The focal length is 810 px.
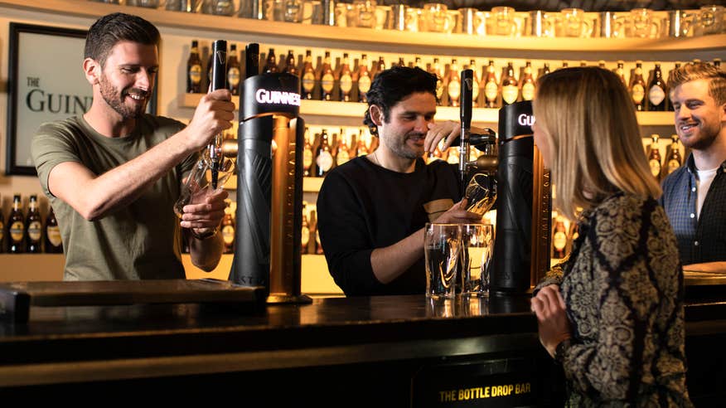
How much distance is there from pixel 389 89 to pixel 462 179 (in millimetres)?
695

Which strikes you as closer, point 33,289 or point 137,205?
point 33,289

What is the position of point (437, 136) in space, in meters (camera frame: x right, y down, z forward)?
(0.22, -0.20, 2.36)

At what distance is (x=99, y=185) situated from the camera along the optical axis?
1907 millimetres

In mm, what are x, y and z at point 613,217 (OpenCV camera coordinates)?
(397, 22, 1286)

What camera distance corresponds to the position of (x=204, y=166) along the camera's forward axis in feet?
5.72

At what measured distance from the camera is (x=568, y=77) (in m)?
1.42

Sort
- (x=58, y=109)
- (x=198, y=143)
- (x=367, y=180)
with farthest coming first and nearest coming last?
1. (x=58, y=109)
2. (x=367, y=180)
3. (x=198, y=143)

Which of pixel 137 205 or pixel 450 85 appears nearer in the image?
pixel 137 205

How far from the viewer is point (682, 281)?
4.43 feet

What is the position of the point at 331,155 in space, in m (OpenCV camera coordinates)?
(-0.18, -0.29, 4.79)

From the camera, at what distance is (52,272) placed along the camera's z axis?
404 cm

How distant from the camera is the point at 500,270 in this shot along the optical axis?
2076mm

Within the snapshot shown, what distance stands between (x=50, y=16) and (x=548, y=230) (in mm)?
3122

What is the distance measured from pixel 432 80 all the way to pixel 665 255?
59.2 inches

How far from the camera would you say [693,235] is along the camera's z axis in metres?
3.10

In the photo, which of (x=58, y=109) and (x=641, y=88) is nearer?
(x=58, y=109)

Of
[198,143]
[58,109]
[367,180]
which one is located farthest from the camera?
[58,109]

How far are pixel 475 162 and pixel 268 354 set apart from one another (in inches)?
39.3

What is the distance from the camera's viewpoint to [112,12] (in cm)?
400

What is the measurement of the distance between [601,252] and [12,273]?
11.2 feet

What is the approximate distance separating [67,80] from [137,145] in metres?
2.22

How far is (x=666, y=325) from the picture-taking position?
1.32m
